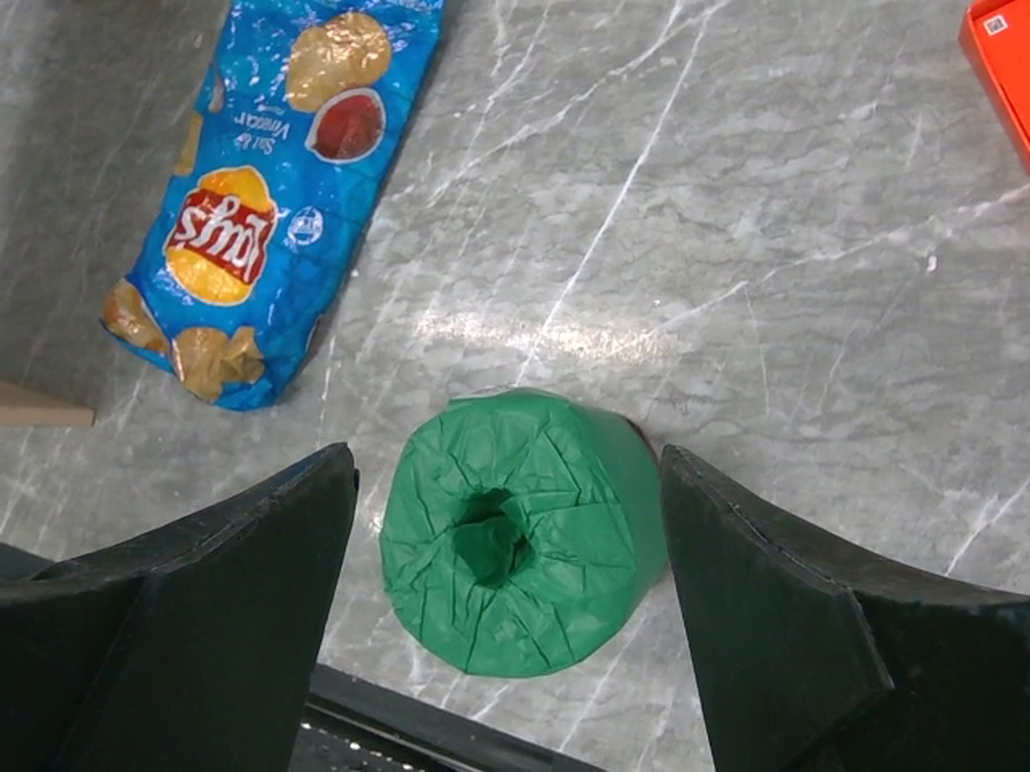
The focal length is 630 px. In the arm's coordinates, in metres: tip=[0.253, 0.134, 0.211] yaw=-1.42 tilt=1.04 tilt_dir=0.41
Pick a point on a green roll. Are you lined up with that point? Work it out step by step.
Green roll: pixel (541, 591)
Going straight down, the gripper lands at: (625, 458)
Gap right in the image ≈ -0.028 m
Gap up in the image ≈ -0.048 m
Image right, in the arm's axes = (cos(yaw), sin(yaw)) = (cos(-1.42), sin(-1.42)) = (0.150, -0.989)
Image up, in the arm's axes = (-sin(yaw), cos(yaw)) = (0.989, 0.150)
Move = gap right * image right + gap up * image up = -0.028 * (0.150, -0.989) + (-0.048) * (0.989, 0.150) = (-0.052, 0.020) m
Goal = tip + move = (0.253, 0.134) + (-0.052, 0.020) = (0.201, 0.154) m
Length of the move = sqrt((-0.052)^2 + 0.020^2) = 0.056 m
Lined up (within 0.02 m)? 0.056 >= 0.02, so no
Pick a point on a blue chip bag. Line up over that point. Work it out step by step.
Blue chip bag: pixel (309, 89)
Going straight down, the gripper lands at: (625, 458)
Gap right in the image ≈ -0.231 m
Gap up in the image ≈ 0.244 m
Image right, in the arm's axes = (cos(yaw), sin(yaw)) = (cos(-1.42), sin(-1.42)) = (0.150, -0.989)
Image up, in the arm's axes = (-sin(yaw), cos(yaw)) = (0.989, 0.150)
Move = gap right * image right + gap up * image up = -0.231 * (0.150, -0.989) + 0.244 * (0.989, 0.150) = (0.207, 0.265) m
Goal = tip + move = (0.253, 0.134) + (0.207, 0.265) = (0.460, 0.399) m
Length of the move = sqrt(0.207^2 + 0.265^2) = 0.336 m
Lined up to begin with (within 0.02 m)? 0.336 >= 0.02, so no
